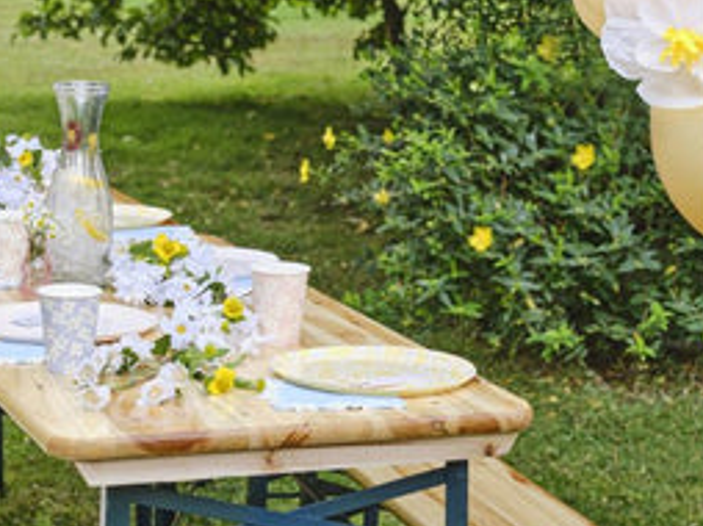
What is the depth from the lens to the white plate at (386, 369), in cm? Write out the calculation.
Opposite edges: (270, 372), (477, 372)
Actual span parallel to the image plane ≈ 25.7 cm
Span in pixels = 477 - 270 = 207 px
Focal length ≈ 1730 px
Depth = focal length * actual span / span in pixels = 1730 * 25.7 / 207 = 214.8 cm
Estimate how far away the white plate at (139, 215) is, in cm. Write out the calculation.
Opposite edges: (112, 215), (172, 215)
Actual span parallel to the image plane ≈ 11.0 cm
Span in pixels = 172 - 112 = 60 px
Depth = focal length * actual span / span in pixels = 1730 * 11.0 / 60 = 317.2 cm
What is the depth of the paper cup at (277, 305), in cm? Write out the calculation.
Opposite edges: (282, 260), (273, 350)
Actual span parallel to the image plane ≈ 12.0 cm
Span in pixels = sqrt((282 - 273)^2 + (350 - 260)^2) = 90 px
Depth = focal length * actual span / span in pixels = 1730 * 12.0 / 90 = 230.7 cm
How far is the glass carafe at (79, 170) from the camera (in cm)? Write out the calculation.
Opposite edges: (85, 80), (75, 282)
Actual span parallel to the image plane ≈ 29.9 cm
Span in pixels = sqrt((85 - 75)^2 + (282 - 80)^2) = 202 px
Depth = focal length * actual span / span in pixels = 1730 * 29.9 / 202 = 256.1 cm
